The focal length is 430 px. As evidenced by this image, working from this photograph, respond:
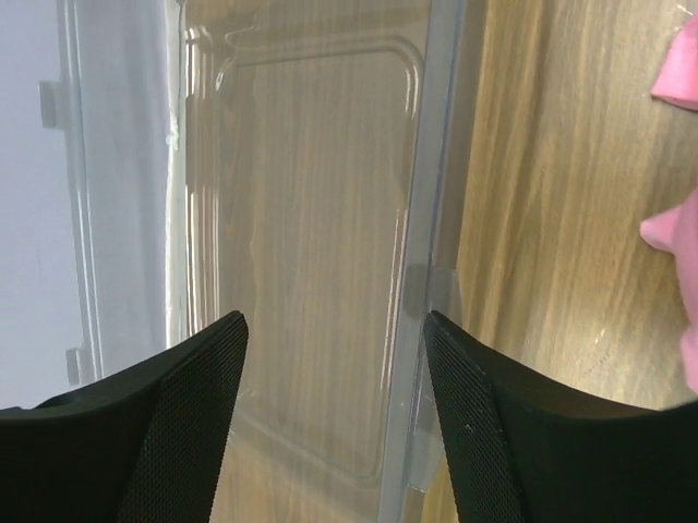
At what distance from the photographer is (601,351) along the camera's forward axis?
0.200m

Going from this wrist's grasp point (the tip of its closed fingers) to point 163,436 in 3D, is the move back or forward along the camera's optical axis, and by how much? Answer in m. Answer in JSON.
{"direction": "back", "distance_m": 0.058}

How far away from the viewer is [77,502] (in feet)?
0.214

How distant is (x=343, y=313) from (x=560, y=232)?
0.490 ft

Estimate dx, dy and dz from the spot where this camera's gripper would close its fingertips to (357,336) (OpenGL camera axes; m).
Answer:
(0.009, -0.031, -0.143)

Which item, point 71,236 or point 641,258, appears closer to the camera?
point 641,258

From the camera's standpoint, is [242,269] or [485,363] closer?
[485,363]

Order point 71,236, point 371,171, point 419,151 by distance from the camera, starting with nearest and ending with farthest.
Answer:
1. point 419,151
2. point 371,171
3. point 71,236

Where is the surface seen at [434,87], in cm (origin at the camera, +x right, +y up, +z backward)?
(4.5, 9.8, -23.2)

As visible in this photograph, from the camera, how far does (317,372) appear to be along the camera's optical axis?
321mm

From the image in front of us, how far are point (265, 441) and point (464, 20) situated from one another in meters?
0.348

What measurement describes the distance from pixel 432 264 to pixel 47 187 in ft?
1.015

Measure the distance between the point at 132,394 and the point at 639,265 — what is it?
0.658ft

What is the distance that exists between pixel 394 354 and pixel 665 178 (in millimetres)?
171

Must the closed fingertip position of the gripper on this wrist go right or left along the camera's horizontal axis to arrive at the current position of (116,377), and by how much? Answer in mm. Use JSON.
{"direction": "left", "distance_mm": 44}

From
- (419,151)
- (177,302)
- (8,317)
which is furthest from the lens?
(177,302)

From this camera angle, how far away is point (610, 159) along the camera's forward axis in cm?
18.7

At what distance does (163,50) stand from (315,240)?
24.1cm

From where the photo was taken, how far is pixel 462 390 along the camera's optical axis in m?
0.112

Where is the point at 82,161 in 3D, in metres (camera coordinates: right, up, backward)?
(-0.227, 0.089, -0.355)

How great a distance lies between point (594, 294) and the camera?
199 millimetres

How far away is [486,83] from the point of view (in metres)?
0.215

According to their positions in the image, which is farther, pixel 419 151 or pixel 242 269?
pixel 242 269

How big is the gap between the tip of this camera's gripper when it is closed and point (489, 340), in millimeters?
119

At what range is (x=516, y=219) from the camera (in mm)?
216

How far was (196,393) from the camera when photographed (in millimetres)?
110

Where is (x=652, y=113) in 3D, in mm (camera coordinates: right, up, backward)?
(125, 64, -175)
